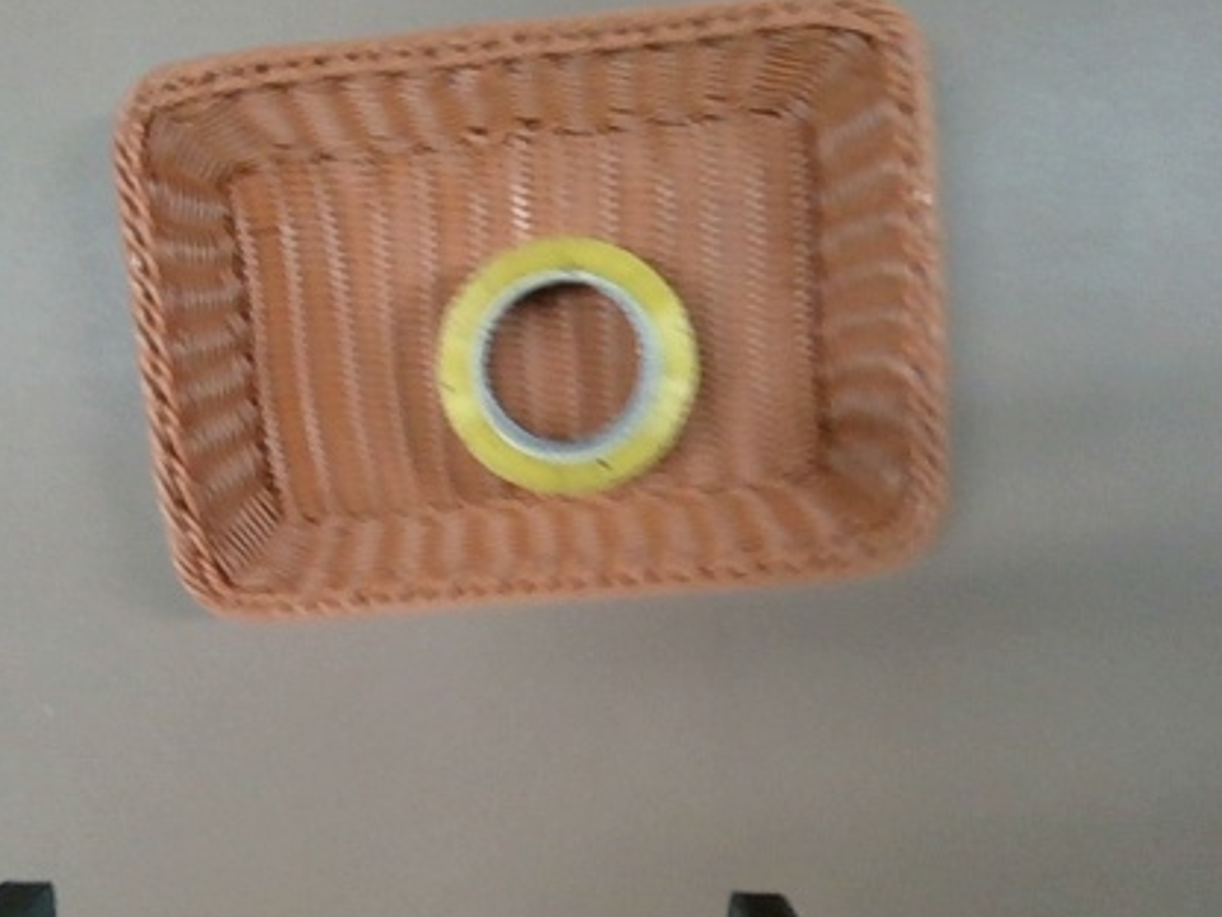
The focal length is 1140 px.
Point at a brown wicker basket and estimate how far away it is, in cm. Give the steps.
Position in the image: (315, 189)
Opposite edges: (141, 354), (939, 272)
Size in the image = √((939 − 141)² + (354 − 272)²) = 802 px
Physical size ≈ 34.4 cm
Depth = focal length × physical size ÷ size in the image = 1140 × 34.4 ÷ 802 = 48.9 cm
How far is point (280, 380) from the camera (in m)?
0.56
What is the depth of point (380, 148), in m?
0.53
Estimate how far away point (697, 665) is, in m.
0.58
